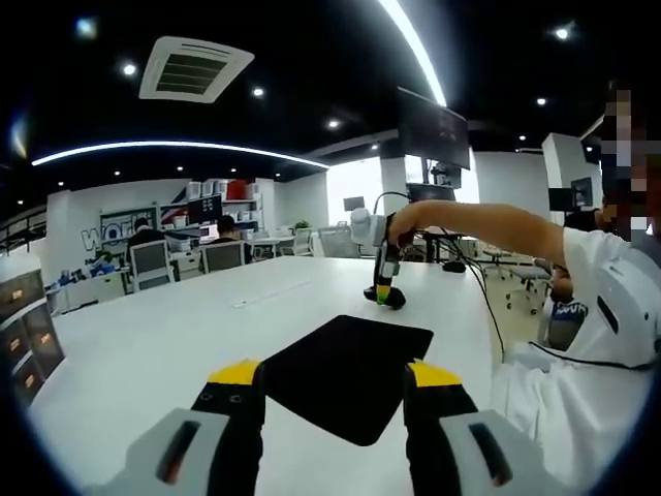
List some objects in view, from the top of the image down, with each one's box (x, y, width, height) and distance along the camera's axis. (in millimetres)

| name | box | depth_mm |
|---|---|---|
| black monitor | [398, 88, 72, 81] | 859 |
| black monitor | [407, 183, 48, 20] | 1017 |
| black monitor | [188, 195, 34, 29] | 2602 |
| black monitor | [344, 196, 21, 16] | 5317 |
| gray office chair | [318, 226, 42, 32] | 2127 |
| gray office chair | [279, 228, 34, 28] | 3977 |
| gray office chair | [201, 241, 44, 33] | 2001 |
| gray office chair | [482, 247, 29, 33] | 2647 |
| black computer mouse | [443, 260, 23, 13] | 752 |
| black computer mouse | [364, 286, 42, 24] | 465 |
| black mouse pad | [265, 315, 168, 131] | 263 |

